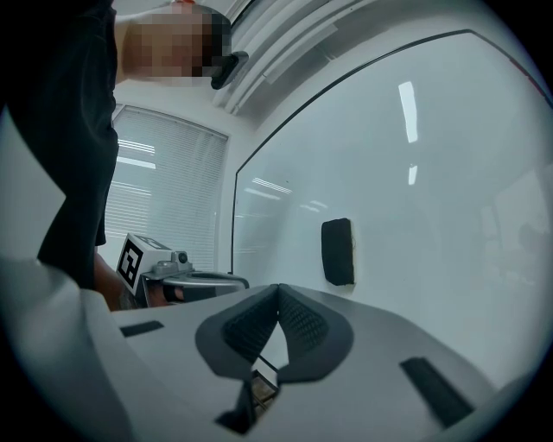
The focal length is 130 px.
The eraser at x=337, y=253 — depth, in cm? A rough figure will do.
Roughly 21cm
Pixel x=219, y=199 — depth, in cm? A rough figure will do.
Roughly 105cm
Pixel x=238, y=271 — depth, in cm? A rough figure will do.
Roughly 56cm
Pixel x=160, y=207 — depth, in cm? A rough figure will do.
Roughly 75cm
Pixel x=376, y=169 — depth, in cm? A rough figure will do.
Roughly 20cm
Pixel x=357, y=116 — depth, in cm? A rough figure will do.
Roughly 23cm
